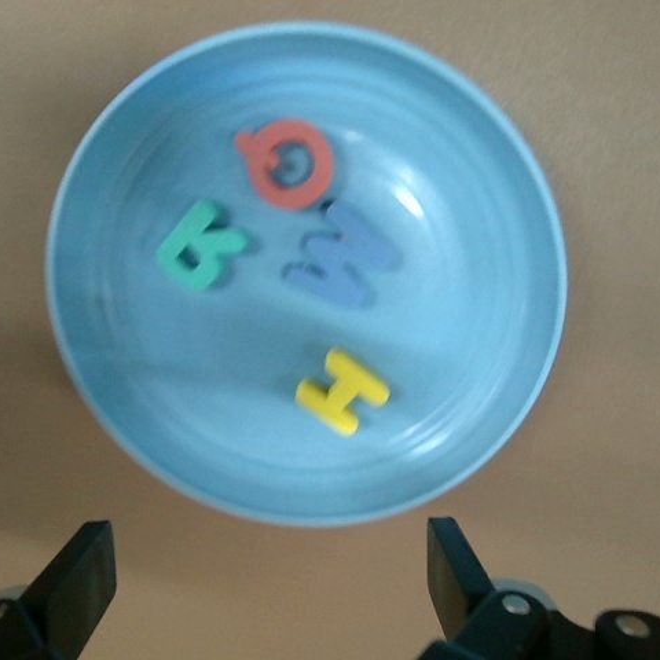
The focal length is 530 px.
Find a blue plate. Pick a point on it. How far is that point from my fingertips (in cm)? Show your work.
Where the fingertips would meet: at (271, 526), depth ≈ 16.4 cm
Blue plate: at (189, 371), depth ≈ 23.6 cm
Ahead = object depth - fingertip depth = 23.6 - 16.4 = 7.2 cm
Right of the fingertips ≈ -4.1 cm
Down from the fingertips ≈ -4.2 cm
Distance = sqrt(ahead^2 + right^2 + down^2) = sqrt(7.2^2 + (-4.1)^2 + (-4.2)^2) = 9.3 cm
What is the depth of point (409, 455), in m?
0.230
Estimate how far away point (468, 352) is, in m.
0.217
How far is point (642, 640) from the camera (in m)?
0.091
